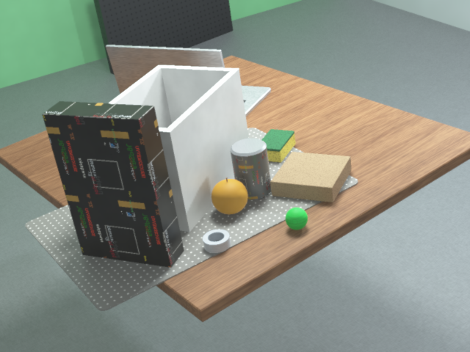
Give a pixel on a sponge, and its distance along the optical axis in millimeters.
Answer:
(279, 144), 1663 millimeters

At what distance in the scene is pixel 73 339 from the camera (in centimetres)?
231.2

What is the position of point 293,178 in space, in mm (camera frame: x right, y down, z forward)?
(119, 5, 1521)

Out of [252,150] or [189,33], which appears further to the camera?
[189,33]

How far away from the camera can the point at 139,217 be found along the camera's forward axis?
1.334 meters

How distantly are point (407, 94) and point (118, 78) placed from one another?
77.15 inches

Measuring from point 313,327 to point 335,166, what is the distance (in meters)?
0.817

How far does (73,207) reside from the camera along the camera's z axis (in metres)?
1.387

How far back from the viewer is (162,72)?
1661 mm

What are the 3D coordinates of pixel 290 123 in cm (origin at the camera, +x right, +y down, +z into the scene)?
(13.6, -12.9, 183.2)

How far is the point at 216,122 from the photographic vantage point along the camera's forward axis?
1.518 m

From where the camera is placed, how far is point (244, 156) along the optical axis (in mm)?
1482

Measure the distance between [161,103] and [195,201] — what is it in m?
0.306

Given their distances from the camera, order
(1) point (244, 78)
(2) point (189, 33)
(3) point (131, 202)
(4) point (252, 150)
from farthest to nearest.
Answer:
(2) point (189, 33) > (1) point (244, 78) > (4) point (252, 150) > (3) point (131, 202)

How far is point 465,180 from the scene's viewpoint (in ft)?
9.202

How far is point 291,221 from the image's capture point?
1402 mm

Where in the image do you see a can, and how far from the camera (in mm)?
(252, 166), 1493 mm

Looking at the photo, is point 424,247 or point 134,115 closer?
point 134,115

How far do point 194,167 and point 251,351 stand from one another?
884 mm
